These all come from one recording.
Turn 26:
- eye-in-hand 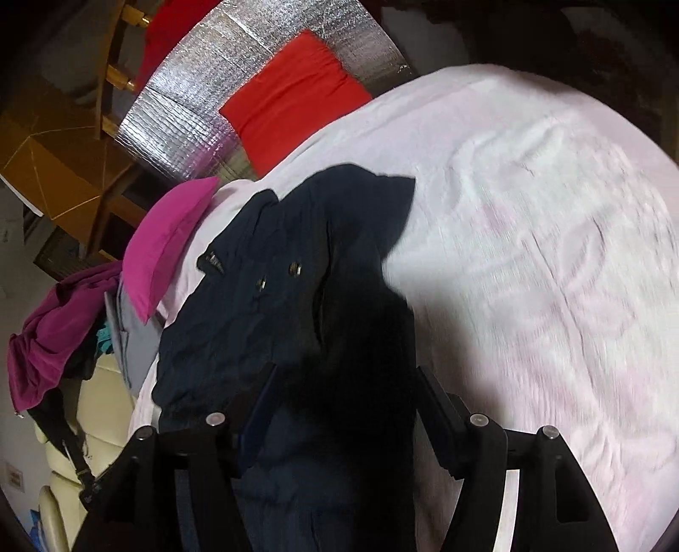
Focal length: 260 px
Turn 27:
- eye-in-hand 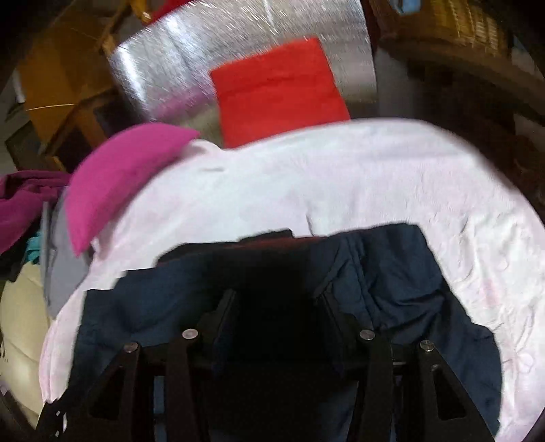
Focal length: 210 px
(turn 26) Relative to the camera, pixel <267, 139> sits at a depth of 59.7 cm.
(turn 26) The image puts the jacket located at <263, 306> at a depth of 21.4 cm.
